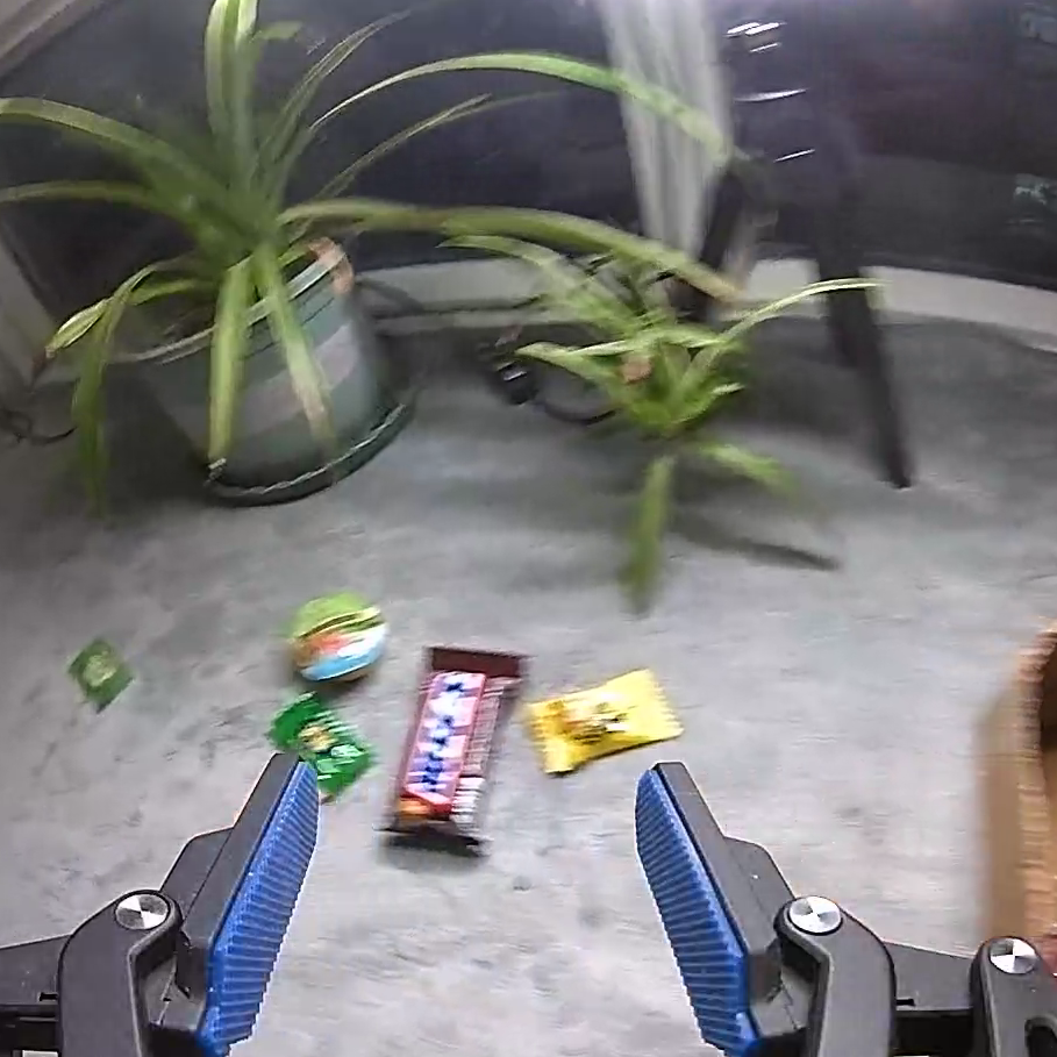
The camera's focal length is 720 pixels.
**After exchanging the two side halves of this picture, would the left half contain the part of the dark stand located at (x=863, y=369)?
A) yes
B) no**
A

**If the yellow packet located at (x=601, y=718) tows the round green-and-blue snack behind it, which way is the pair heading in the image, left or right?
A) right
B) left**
A

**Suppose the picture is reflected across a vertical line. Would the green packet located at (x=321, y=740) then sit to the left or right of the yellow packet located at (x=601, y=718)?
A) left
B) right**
B

